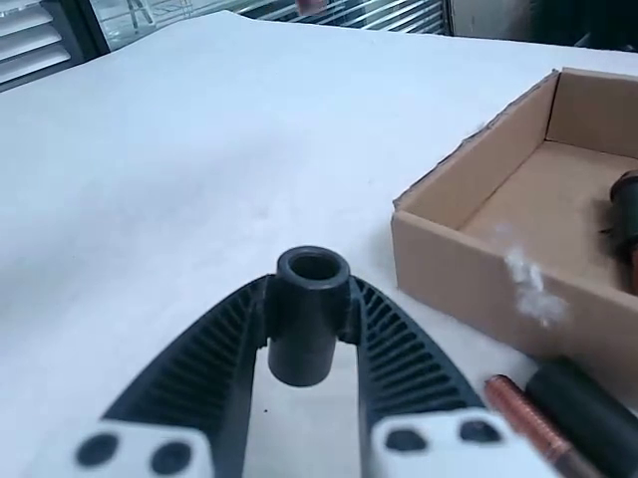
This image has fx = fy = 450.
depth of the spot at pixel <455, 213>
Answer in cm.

21.0cm.

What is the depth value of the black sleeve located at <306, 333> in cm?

11.7cm.

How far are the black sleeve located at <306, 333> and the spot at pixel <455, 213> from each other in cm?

11.9cm.

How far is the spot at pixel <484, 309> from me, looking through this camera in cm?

16.0cm.

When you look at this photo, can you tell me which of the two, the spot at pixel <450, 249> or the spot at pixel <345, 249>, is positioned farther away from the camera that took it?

The spot at pixel <345, 249>.

